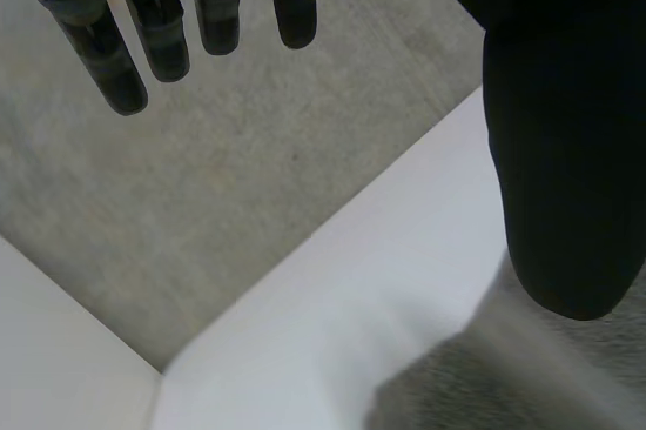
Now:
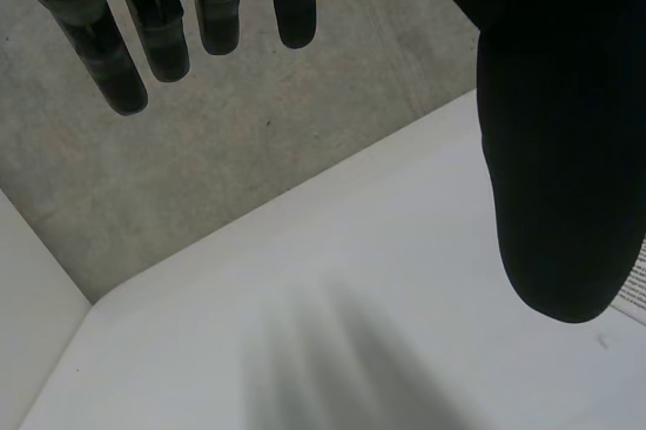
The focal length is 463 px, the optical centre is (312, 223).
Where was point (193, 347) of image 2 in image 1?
[282, 410]
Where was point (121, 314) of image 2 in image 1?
[195, 381]
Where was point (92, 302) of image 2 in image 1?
[160, 371]
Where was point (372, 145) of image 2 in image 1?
[403, 154]
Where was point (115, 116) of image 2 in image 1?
[147, 186]
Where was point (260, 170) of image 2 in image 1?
[297, 206]
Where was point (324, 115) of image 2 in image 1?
[349, 136]
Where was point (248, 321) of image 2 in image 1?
[332, 373]
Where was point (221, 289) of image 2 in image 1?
[292, 340]
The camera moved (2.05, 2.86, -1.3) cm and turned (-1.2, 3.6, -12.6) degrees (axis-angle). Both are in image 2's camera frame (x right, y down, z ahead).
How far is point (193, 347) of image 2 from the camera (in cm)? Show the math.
Same point in image 1: (282, 410)
Lens distortion: small
Corrected for the turn = (282, 410) rotated by (1.2, -3.6, 12.6) degrees = (214, 386)
Parallax in y = 386 - 347 = 39 px
Pixels from centre = 386 - 223 = 163 px
Depth = (focal length · move down - pixels from centre · move ahead) / parallax = (463 · 2.86 - 163 · (-1.3)) / 39 = (1324.18 - (-211.9)) / 39 = 1536.08 / 39 = 39.4 cm
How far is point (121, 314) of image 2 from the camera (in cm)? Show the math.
Same point in image 1: (195, 381)
Lens distortion: small
Corrected for the turn = (195, 381) rotated by (1.2, -3.6, 12.6) degrees = (133, 341)
Parallax in y = 341 - 314 = 27 px
Pixels from centre = 341 - 223 = 118 px
Depth = (focal length · move down - pixels from centre · move ahead) / parallax = (463 · 2.86 - 118 · (-1.3)) / 27 = (1324.18 - (-153.4)) / 27 = 1477.58 / 27 = 54.7 cm
